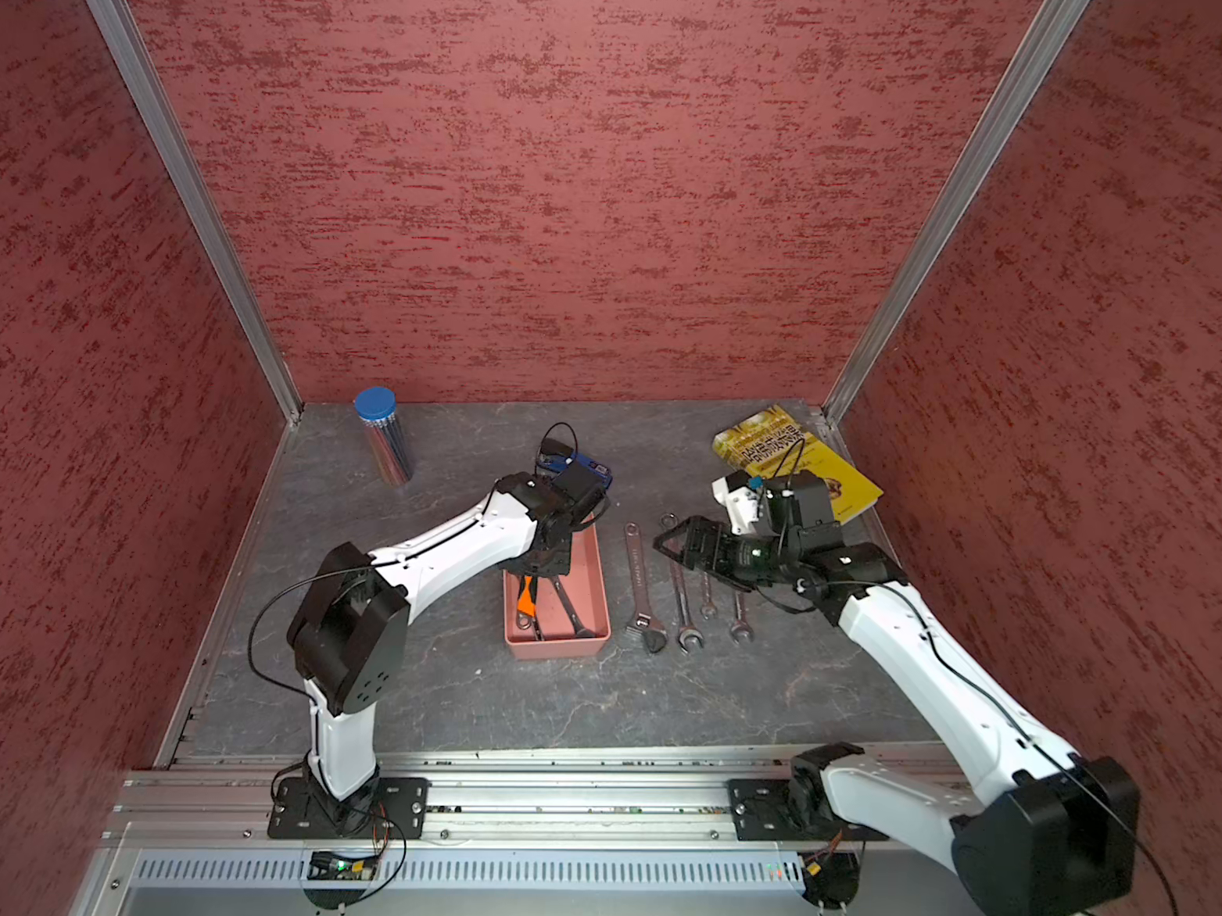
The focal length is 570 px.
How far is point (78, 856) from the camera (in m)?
0.700
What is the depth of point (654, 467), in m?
1.144
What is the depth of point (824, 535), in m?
0.616
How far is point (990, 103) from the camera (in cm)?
80.7
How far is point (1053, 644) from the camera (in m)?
0.743
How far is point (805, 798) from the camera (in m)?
0.664
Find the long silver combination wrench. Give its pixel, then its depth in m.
(644, 617), 0.927 m
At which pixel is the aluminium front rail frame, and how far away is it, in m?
(598, 845), 0.735 m
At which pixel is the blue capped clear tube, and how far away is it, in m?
(375, 406), 0.954 m
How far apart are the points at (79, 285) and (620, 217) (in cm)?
75.9
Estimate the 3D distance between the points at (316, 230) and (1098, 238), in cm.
109.6
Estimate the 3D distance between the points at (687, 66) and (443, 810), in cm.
106.1
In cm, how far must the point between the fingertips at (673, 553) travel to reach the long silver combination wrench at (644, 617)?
18.1
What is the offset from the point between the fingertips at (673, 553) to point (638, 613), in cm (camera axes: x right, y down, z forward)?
-2.6, 12.1, 13.2
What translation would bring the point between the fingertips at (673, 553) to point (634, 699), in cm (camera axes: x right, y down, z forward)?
-4.6, 22.9, 5.4
